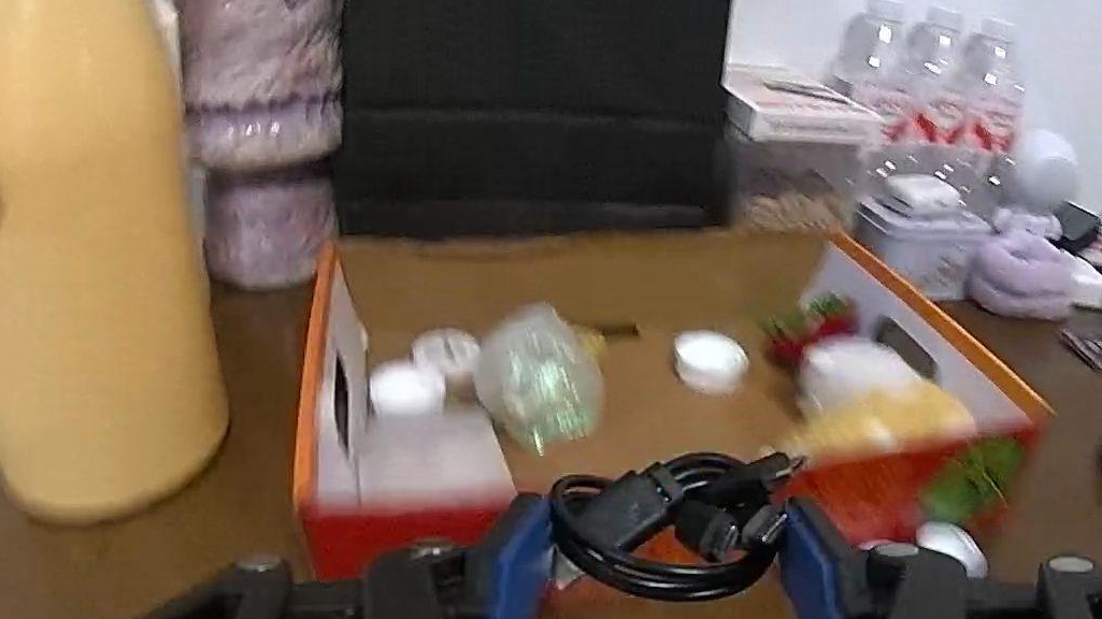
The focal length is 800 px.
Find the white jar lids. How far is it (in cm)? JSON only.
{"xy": [711, 358], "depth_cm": 46.1}
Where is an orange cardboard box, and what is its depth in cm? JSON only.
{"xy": [321, 366], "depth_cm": 31.9}
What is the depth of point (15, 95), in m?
0.214
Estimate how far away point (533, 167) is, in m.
0.518
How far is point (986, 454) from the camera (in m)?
0.336
